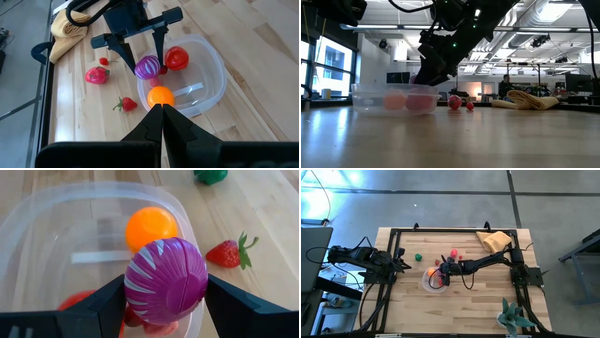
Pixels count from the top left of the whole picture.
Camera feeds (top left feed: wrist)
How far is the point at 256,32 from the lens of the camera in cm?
31.6

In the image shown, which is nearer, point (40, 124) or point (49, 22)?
point (40, 124)

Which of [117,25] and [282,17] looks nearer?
[117,25]

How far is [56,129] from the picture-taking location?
1.358 ft

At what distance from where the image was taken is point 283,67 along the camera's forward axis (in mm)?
269

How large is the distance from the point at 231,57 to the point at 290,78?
0.103 metres

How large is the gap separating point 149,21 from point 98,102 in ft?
0.813

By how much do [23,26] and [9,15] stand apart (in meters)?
1.098

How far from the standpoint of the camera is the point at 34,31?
2.942 meters

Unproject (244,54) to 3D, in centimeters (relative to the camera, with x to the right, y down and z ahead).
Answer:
(19.2, -6.3, 30.6)

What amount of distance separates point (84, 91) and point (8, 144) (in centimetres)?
221.6

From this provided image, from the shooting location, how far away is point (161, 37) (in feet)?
0.888

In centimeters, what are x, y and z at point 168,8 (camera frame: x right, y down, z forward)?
(5.5, -23.2, 45.6)

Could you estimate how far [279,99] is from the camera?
0.251 meters

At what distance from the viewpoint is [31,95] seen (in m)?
2.093

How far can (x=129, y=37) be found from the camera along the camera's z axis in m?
0.465

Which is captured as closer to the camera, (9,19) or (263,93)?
(263,93)
